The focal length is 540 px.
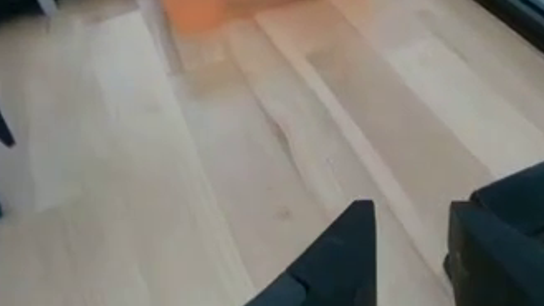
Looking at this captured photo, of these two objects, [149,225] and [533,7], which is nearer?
[149,225]

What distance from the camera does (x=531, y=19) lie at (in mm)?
348

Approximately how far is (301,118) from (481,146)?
0.114m

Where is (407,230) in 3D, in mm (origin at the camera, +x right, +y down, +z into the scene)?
(70, 40, 271)

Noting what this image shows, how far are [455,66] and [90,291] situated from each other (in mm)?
256

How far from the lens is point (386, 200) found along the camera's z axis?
28.6cm

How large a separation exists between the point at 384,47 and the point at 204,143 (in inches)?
5.75

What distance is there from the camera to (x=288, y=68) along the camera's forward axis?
1.254ft

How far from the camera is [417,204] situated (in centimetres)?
28.1

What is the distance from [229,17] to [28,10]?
18.4 centimetres

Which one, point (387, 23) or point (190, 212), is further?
point (387, 23)

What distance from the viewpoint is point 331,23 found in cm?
41.4

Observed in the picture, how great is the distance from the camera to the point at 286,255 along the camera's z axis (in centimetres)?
27.6

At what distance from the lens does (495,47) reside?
14.16 inches

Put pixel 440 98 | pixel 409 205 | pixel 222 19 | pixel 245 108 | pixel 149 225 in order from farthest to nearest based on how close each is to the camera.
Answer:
pixel 222 19, pixel 245 108, pixel 440 98, pixel 149 225, pixel 409 205

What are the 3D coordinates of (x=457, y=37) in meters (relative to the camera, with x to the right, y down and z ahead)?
(0.136, -0.085, 0.375)

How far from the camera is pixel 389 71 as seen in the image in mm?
361

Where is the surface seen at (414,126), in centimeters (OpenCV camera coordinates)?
(8.8, -1.6, 32.1)

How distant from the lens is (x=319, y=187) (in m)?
0.302

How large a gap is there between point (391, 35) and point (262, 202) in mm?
172

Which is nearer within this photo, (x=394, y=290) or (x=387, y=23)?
(x=394, y=290)

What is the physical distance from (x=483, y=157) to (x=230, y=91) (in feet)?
0.573

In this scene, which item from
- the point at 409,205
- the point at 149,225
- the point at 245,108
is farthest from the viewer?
the point at 245,108
